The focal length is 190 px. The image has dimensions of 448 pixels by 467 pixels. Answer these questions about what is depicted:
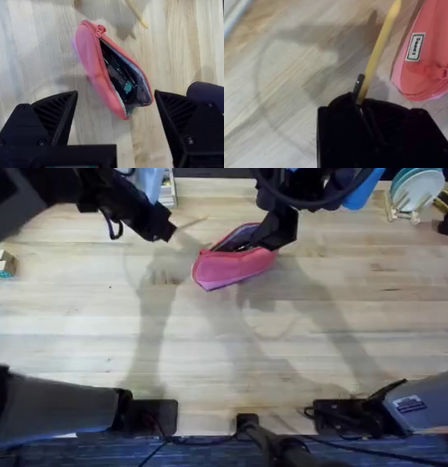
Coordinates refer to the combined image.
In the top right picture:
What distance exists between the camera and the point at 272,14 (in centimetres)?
29.6

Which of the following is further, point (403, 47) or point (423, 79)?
point (403, 47)

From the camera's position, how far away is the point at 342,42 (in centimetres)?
30.5

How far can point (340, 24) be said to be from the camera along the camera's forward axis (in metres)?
0.301

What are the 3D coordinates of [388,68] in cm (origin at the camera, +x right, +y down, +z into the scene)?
(8.0, -2.3, 31.2)

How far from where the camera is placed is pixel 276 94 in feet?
1.031

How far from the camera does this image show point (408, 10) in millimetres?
300

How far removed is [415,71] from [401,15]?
9.5cm

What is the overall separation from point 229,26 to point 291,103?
157mm

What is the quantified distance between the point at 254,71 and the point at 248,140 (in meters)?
0.121

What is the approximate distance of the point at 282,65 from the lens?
0.308 m

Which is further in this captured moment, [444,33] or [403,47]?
[403,47]

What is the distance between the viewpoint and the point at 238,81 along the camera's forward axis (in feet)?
1.018

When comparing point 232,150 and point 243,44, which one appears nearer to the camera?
point 243,44

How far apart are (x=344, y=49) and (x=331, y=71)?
4.0 cm

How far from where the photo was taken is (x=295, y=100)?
0.316 meters

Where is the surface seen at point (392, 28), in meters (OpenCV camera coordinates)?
(0.085, -0.085, 0.307)
